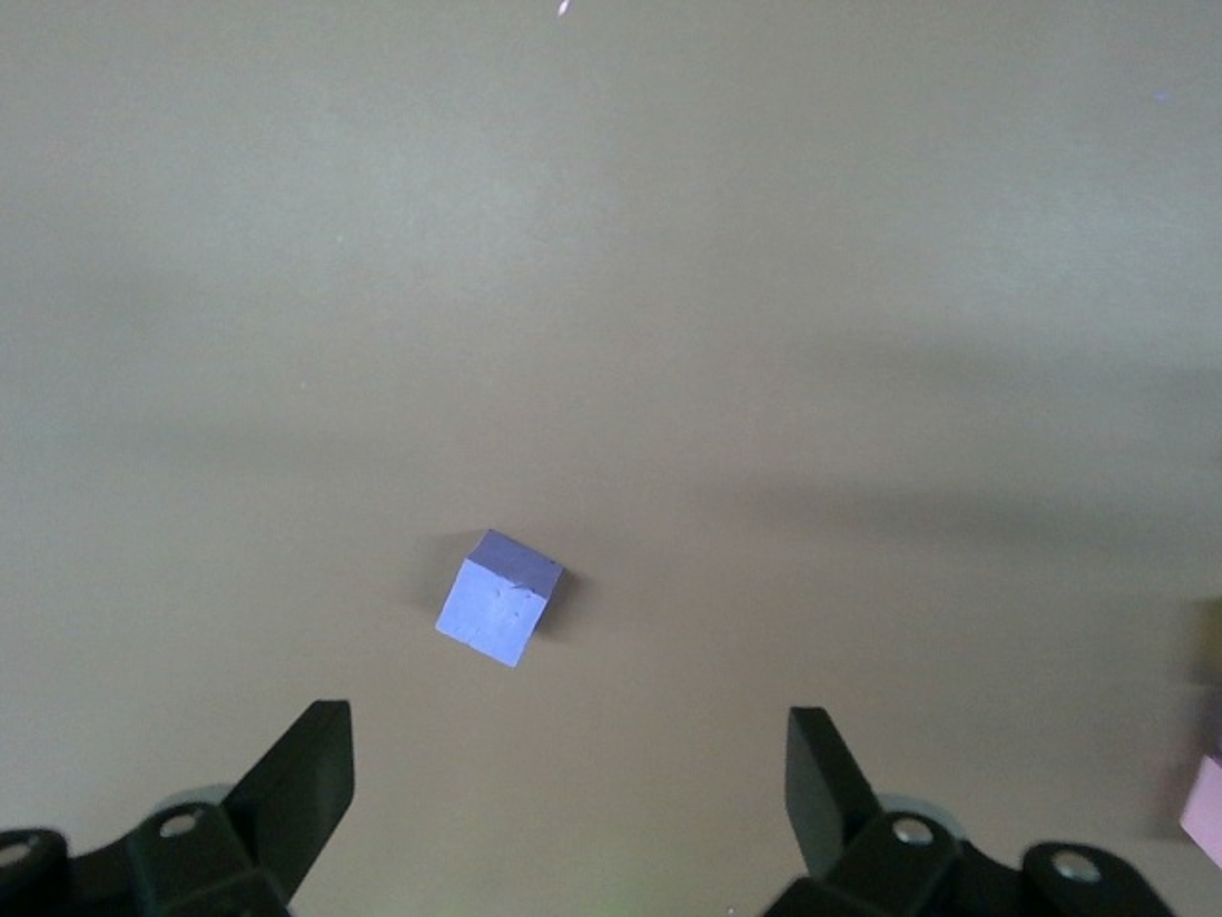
Input: I'm curious how wide the purple block at pixel <506, 581> is.
Output: about 63 millimeters
Input: Need depth of the purple block at pixel <506, 581> from the camera.
Output: about 494 millimeters
